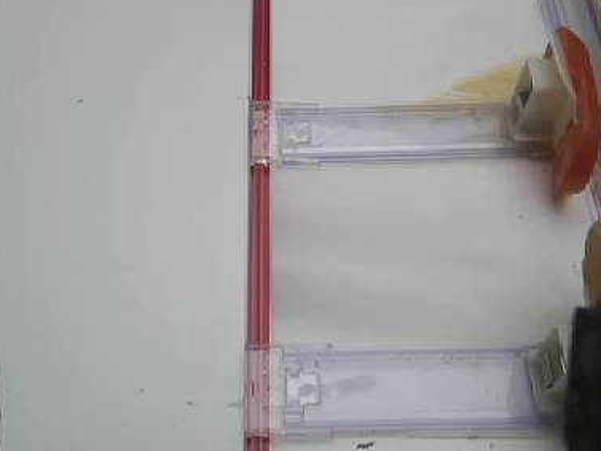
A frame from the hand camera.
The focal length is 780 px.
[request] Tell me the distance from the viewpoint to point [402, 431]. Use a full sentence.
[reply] The estimated depth of point [402, 431] from the camera is 33.0 centimetres.
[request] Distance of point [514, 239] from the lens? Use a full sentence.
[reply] Relative to the camera, point [514, 239] sits at a depth of 37.4 centimetres.
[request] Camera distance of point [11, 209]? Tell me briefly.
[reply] The range from the camera to point [11, 209] is 38.9 centimetres.
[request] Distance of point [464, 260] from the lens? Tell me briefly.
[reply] Point [464, 260] has a depth from the camera of 36.9 centimetres.
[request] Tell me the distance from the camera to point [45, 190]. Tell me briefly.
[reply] The range from the camera to point [45, 190] is 39.4 centimetres.
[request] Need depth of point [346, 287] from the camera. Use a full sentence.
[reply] The distance between the camera and point [346, 287] comes out to 36.3 centimetres.
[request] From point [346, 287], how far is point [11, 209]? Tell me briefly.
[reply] As the crow flies, point [346, 287] to point [11, 209] is 17.2 centimetres.
